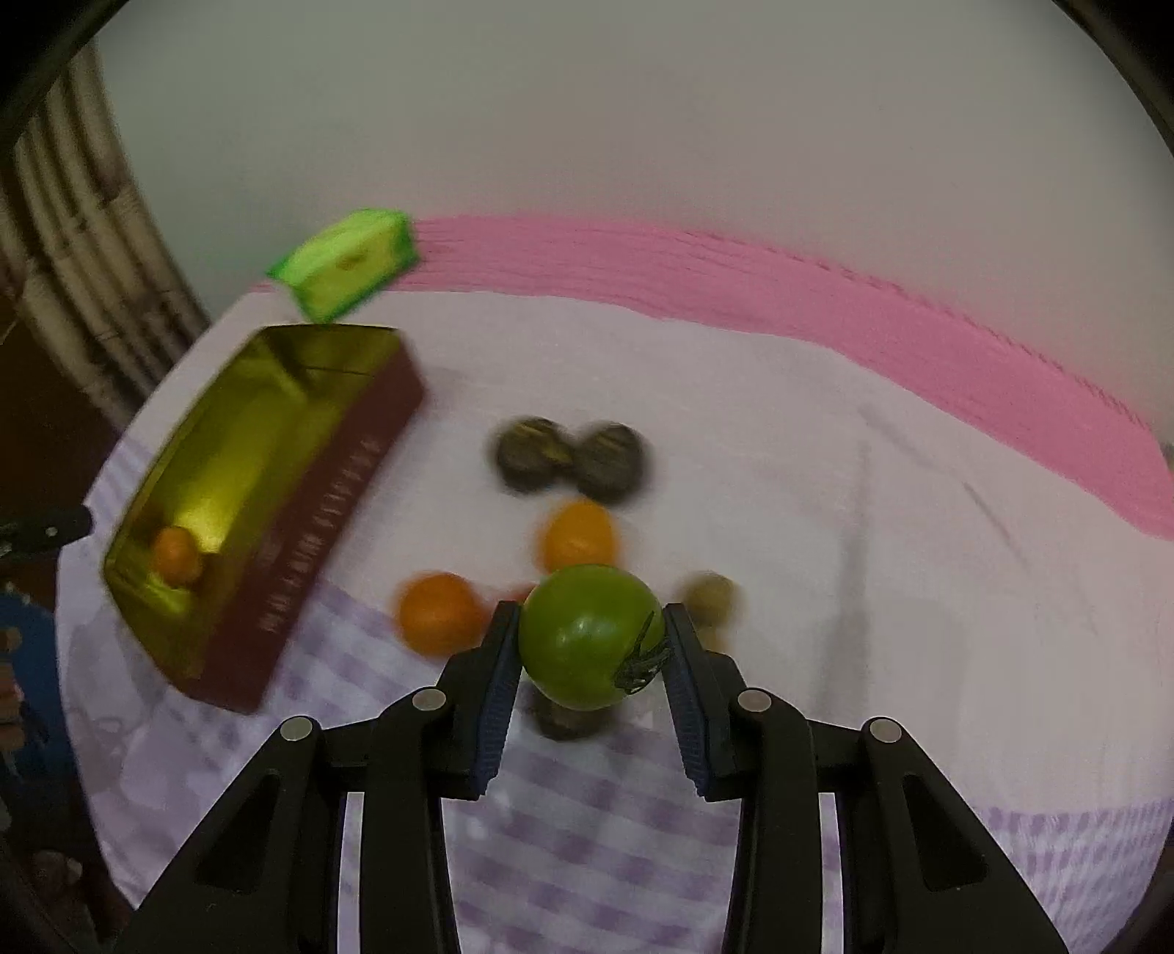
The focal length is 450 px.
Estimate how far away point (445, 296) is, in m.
0.338
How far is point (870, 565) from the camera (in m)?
0.182
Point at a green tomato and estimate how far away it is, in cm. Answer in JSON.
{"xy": [588, 635], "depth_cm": 9.2}
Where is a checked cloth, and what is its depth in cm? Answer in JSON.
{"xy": [602, 867], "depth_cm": 12.9}
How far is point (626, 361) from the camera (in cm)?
27.0
